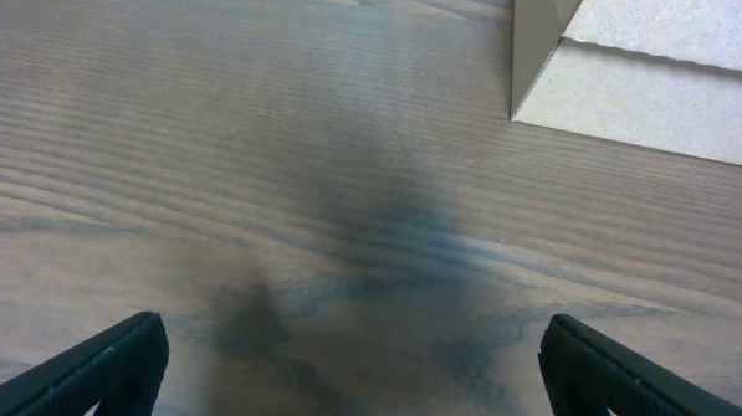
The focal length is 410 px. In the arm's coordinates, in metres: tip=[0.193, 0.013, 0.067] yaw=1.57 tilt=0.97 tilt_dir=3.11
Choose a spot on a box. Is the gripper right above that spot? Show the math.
Box: pixel (630, 32)
Going straight down, the gripper lands at: (338, 369)
Offset right in the picture ≈ 0.118 m
Offset up in the picture ≈ 0.123 m
Picture right, in the arm's axes = (cos(yaw), sin(yaw)) = (cos(1.57), sin(1.57)) = (0.001, 1.000)
Picture up, in the arm's axes = (-sin(yaw), cos(yaw)) = (-1.000, 0.001)
Move = offset right × picture right + offset up × picture up = 0.118 × (0.001, 1.000) + 0.123 × (-1.000, 0.001) = (-0.123, 0.118) m
Goal = tip + move = (0.193, 0.013) + (-0.123, 0.118) = (0.070, 0.131) m
Length of the move = √((-0.123)² + 0.118²) = 0.170 m
Lined up (within 0.02 m)? 0.170 ≥ 0.02, so no
